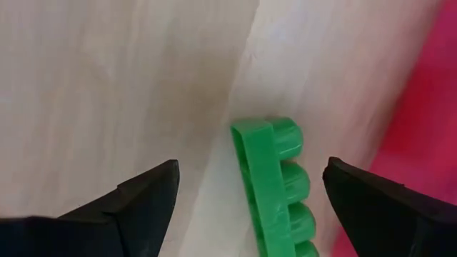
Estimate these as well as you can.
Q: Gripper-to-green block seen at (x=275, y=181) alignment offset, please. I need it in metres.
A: 0.016 right, 0.019 down
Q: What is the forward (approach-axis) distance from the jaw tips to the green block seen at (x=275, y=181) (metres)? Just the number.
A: 0.017
